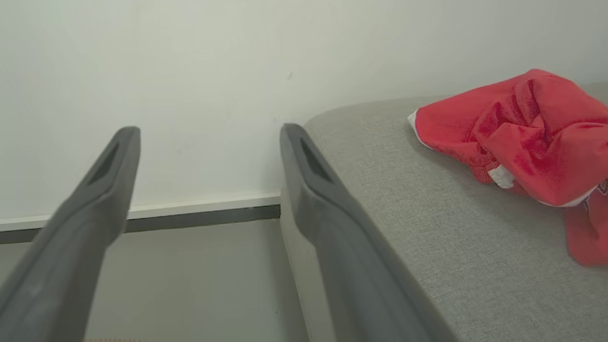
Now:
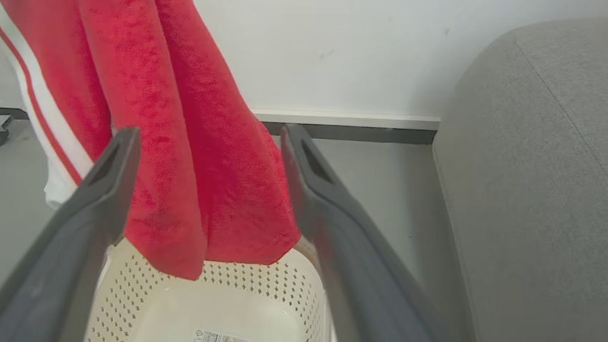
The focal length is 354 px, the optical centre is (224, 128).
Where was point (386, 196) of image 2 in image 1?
[253, 273]
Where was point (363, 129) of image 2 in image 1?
[227, 211]
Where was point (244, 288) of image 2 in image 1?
out of view
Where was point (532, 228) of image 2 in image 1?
hidden
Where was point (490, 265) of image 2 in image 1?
[321, 325]
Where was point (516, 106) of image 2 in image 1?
hidden
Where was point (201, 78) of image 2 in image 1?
moved
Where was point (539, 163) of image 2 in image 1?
hidden
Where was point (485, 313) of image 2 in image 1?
out of view
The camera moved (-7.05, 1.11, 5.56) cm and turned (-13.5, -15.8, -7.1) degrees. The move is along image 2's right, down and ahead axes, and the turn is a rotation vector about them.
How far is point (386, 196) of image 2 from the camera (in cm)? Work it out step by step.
Same point in image 1: (253, 273)
Lens distortion: small
Corrected for the turn = (253, 273) rotated by (13.5, 15.8, 7.1) degrees = (337, 196)
Disparity in x = 337 - 386 = -49 px
Pixels from centre = 337 - 224 = 113 px
Depth = (focal length * move right - pixels from centre * move ahead) / disparity = (354 * (-7.05) - 113 * 5.56) / (-49) = (-2495.7 - 628.28) / (-49) = -3123.98 / (-49) = 63.8 cm
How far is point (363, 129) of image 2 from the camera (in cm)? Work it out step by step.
Same point in image 1: (227, 211)
Lens distortion: small
Corrected for the turn = (227, 211) rotated by (13.5, 15.8, 7.1) degrees = (321, 133)
Disparity in x = 321 - 363 = -42 px
Pixels from centre = 321 - 224 = 97 px
Depth = (focal length * move right - pixels from centre * move ahead) / disparity = (354 * (-7.05) - 97 * 5.56) / (-42) = (-2495.7 - 539.32) / (-42) = -3035.02 / (-42) = 72.3 cm
